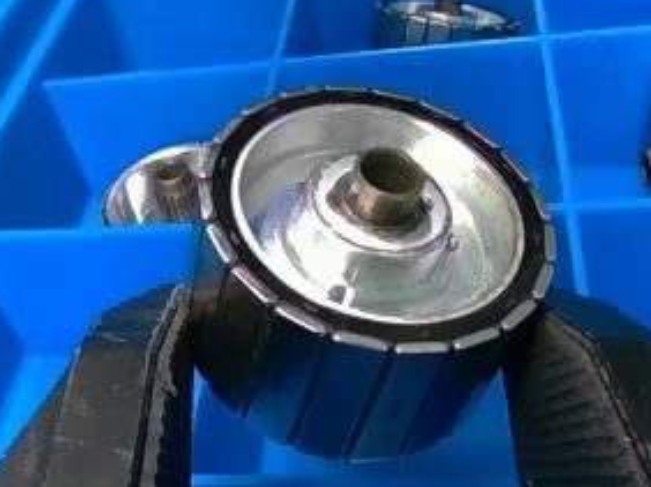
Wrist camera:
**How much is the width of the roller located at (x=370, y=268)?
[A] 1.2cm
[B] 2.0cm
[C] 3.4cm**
C

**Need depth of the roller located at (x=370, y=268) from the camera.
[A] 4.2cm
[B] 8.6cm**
B

